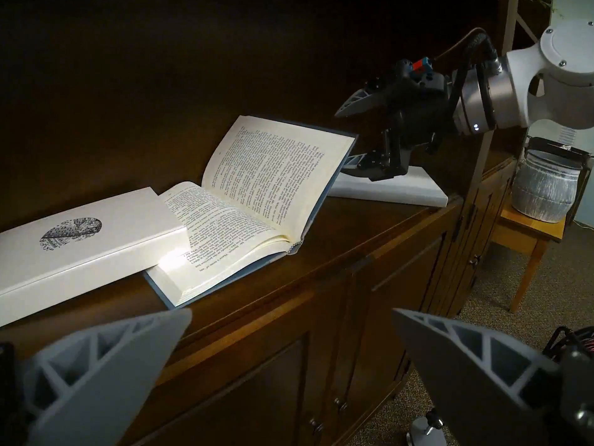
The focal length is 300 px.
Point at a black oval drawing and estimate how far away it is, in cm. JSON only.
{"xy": [80, 228], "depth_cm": 34.1}
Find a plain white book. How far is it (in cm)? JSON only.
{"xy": [35, 265], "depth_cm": 27.8}
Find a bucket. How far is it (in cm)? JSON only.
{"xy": [545, 183], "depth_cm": 116.9}
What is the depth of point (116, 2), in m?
0.339
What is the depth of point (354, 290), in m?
0.418
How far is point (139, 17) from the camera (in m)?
0.365
